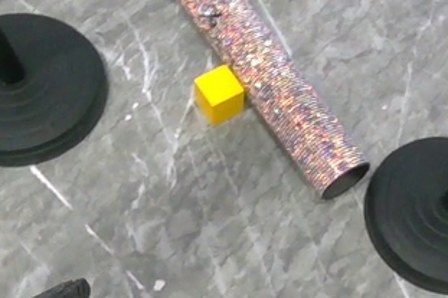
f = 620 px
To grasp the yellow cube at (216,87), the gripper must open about 3.2 cm.
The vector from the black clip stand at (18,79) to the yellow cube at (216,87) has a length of 12.9 cm.
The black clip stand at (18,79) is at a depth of 40.3 cm.
